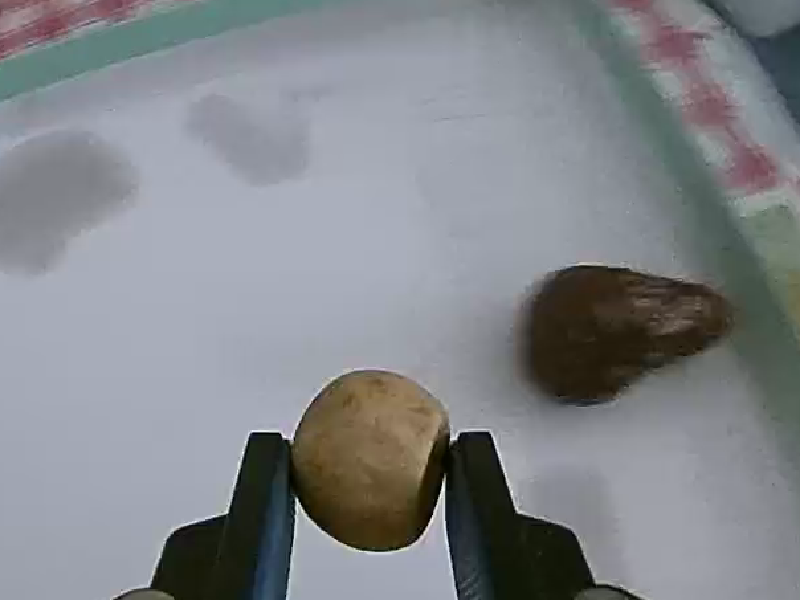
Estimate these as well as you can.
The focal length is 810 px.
> If the white tray located at [7, 317] were slid sideways to the nearer side edge of the photo, which edge would it reach, right or left?
left
> If you faced the camera, which of your ears, left or right, would be nearer to the white tray located at [7, 317]?
right
> Which way must the camera pan, right or left, for the dark fruit located at [603, 329] to leave the frame without ever passing the middle?
left
